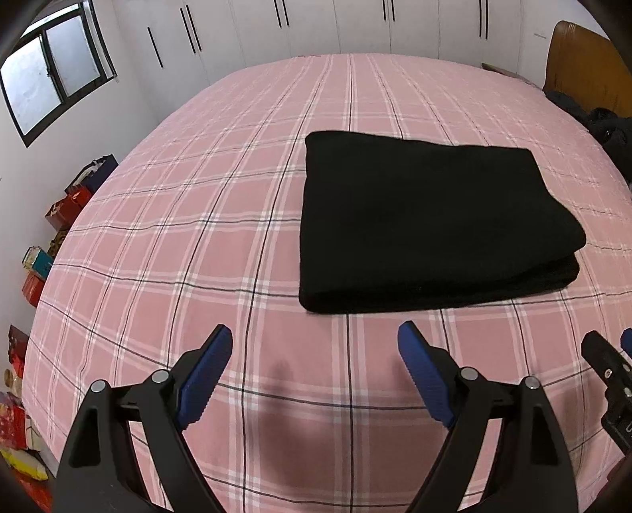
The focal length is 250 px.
Which is the far one, the spot at [352, 385] or the spot at [316, 53]? spot at [316, 53]
Please tell me the depth of the spot at [437, 254] as seen from the camera. Report lengths in inches. 7.8
How far from the camera would you say the spot at [253, 257] is in inches? 10.2
